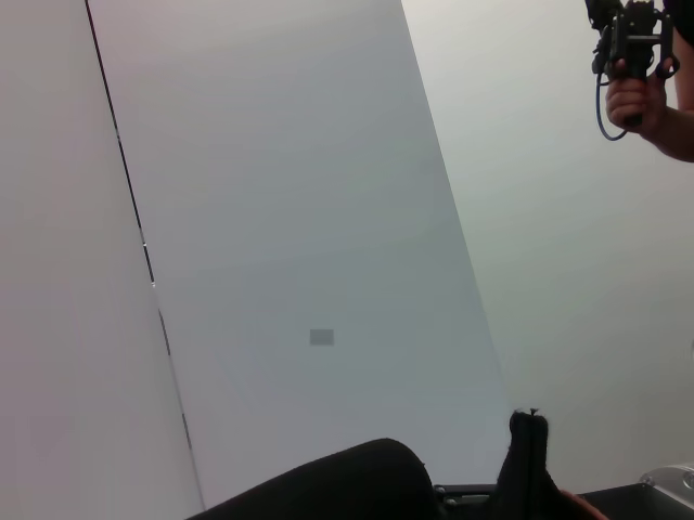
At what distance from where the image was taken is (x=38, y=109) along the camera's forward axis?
733 millimetres

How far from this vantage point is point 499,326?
1.612 metres

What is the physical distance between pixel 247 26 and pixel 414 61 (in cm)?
22.0

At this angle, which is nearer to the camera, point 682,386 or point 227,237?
point 227,237

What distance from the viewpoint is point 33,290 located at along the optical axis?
63.7cm

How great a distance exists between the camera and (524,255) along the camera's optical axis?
1.604 meters

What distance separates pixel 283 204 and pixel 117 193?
209 millimetres

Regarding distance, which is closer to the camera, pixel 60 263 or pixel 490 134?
pixel 60 263

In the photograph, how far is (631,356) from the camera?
5.092 feet

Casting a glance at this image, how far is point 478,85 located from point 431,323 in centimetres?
101.9

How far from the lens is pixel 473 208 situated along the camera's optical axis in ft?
5.371

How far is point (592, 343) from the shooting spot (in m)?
1.566

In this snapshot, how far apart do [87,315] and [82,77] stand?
1.062 feet

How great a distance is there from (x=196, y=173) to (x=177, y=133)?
0.197 ft

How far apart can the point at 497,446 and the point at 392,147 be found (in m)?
0.378

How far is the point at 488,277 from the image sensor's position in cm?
162.2

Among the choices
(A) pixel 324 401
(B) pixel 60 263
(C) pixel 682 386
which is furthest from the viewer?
(C) pixel 682 386

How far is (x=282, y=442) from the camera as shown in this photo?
805 millimetres

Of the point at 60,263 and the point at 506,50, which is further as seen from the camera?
the point at 506,50

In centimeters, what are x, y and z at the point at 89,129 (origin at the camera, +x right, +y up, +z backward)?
(-30.7, 16.4, -81.8)

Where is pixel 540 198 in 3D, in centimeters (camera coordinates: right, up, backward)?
(48.6, 15.6, -160.7)

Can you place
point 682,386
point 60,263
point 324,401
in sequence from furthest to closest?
point 682,386 > point 324,401 > point 60,263

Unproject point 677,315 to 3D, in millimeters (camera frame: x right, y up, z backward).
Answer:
(798, -125, -1580)
